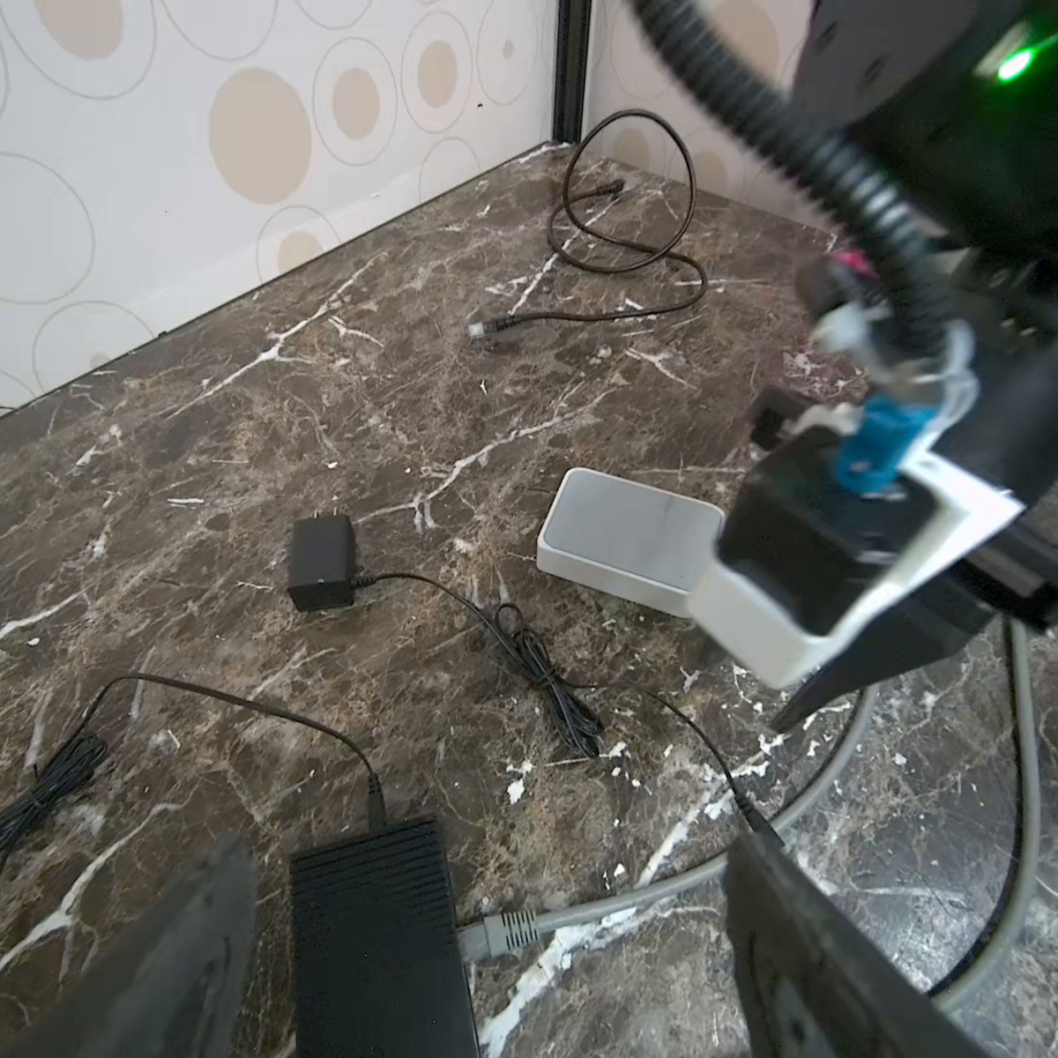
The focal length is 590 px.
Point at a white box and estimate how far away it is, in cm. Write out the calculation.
Pixel: (631, 540)
Edges: (611, 595), (646, 485)
Size in pixels = sqrt((646 - 611)**2 + (595 - 485)**2) = 115 px
Actual size ~ 7.3 cm
Depth = focal length * actual size / size in pixels = 590 * 7.3 / 115 = 37.5 cm
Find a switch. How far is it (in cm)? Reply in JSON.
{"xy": [376, 935], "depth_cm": 24.0}
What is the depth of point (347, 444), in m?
0.449
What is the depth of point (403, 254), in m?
0.613
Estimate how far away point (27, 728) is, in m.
0.324
